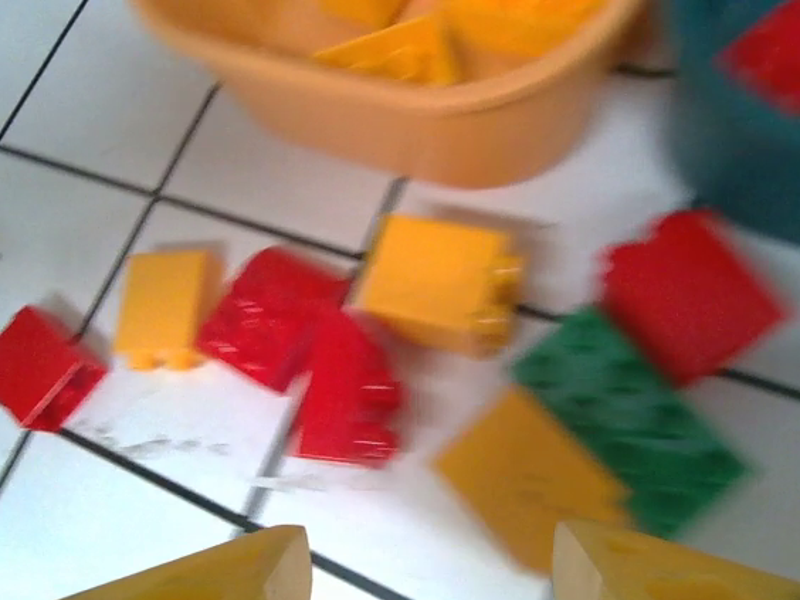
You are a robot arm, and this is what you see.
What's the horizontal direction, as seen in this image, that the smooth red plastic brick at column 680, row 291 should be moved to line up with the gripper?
left
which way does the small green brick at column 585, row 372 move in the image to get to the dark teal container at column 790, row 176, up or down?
up
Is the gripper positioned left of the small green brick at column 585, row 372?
yes
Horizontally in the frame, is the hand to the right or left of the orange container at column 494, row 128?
left
